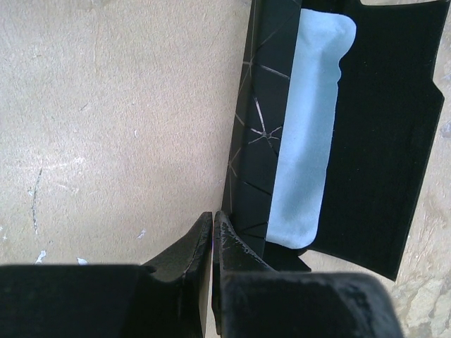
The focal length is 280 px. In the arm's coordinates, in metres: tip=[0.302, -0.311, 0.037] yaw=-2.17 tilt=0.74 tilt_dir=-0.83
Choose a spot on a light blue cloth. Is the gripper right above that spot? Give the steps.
Light blue cloth: pixel (326, 34)
Going straight down, the gripper lands at: (208, 208)
Offset right in the picture ≈ 0.067 m
Offset up in the picture ≈ 0.103 m
Picture right, in the arm's axes = (cos(yaw), sin(yaw)) = (cos(-2.17), sin(-2.17)) = (-0.564, -0.826)
Picture up, in the arm's axes = (-sin(yaw), cos(yaw)) = (0.826, -0.564)
Move = offset right × picture right + offset up × picture up = 0.067 × (-0.564, -0.826) + 0.103 × (0.826, -0.564) = (0.047, -0.113) m
Goal = tip + move = (0.302, -0.311) + (0.047, -0.113) = (0.349, -0.424) m
Distance to move = √(0.047² + (-0.113)²) = 0.122 m
Lined up (within 0.02 m)? 0.122 ≥ 0.02, so no
